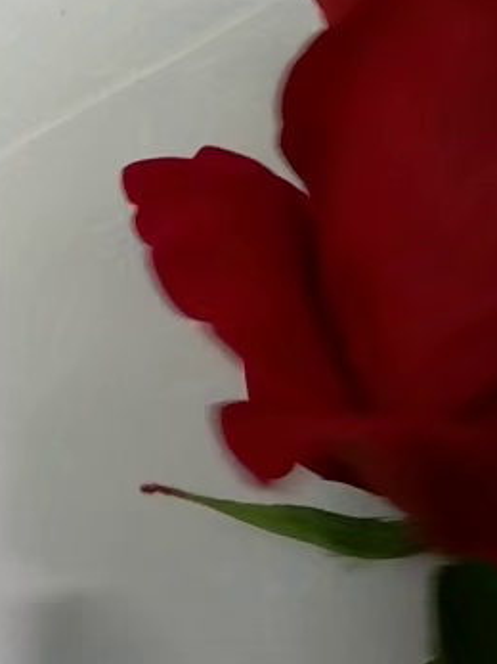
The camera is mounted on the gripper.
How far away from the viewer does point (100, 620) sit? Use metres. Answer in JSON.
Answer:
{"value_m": 0.129}
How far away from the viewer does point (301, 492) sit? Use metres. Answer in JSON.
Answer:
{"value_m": 0.124}
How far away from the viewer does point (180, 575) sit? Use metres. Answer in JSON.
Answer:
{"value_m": 0.127}
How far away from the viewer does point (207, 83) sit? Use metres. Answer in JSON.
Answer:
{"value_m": 0.122}
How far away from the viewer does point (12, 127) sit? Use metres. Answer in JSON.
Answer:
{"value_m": 0.127}
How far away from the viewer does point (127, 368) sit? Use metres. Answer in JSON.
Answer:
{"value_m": 0.127}
